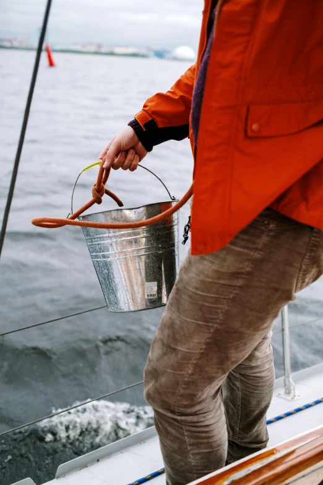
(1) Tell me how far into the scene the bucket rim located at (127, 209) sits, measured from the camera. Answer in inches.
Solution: around 76.9 inches
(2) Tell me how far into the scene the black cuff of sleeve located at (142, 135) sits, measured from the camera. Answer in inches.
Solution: around 76.3 inches
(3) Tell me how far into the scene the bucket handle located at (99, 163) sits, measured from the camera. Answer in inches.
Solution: around 79.8 inches
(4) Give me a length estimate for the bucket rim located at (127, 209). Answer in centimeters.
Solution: around 26.9 centimeters
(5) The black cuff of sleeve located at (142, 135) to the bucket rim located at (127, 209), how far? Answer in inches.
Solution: around 7.6 inches
